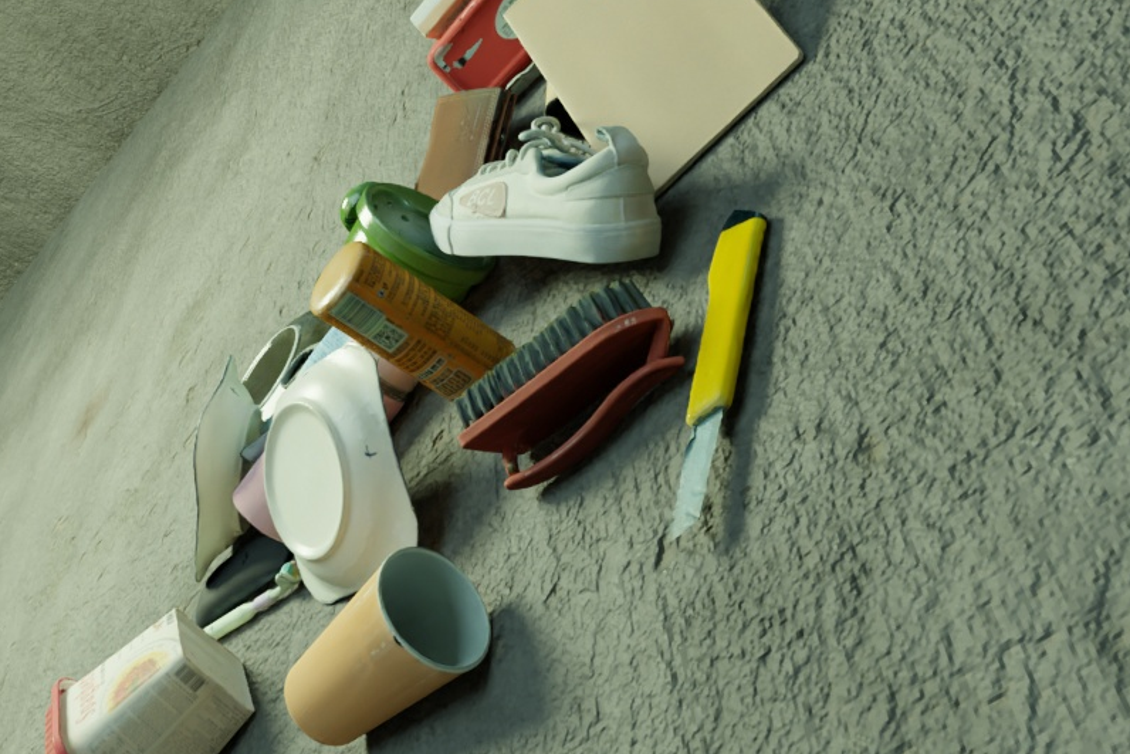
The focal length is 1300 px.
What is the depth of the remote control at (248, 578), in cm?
107.3
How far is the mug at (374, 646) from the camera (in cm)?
76.8
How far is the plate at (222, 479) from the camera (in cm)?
111.5
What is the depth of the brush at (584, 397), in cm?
76.5
